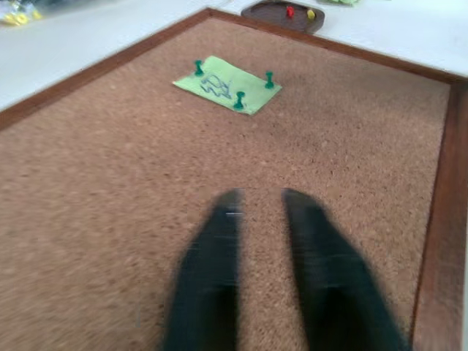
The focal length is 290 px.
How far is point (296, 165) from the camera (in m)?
0.182
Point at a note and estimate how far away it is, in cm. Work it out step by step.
Pixel: (226, 84)
Edge pixels: (190, 73), (272, 97)
Apparent size = sqrt((272 - 190)**2 + (97 - 73)**2) = 85 px
True size ~ 7.3 cm
Distance from the camera = focal length * true size / apparent size = 290 * 7.3 / 85 = 24.9 cm
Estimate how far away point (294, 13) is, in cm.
35.2
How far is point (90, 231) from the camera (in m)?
0.145
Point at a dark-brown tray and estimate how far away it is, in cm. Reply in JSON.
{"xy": [274, 23], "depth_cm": 32.8}
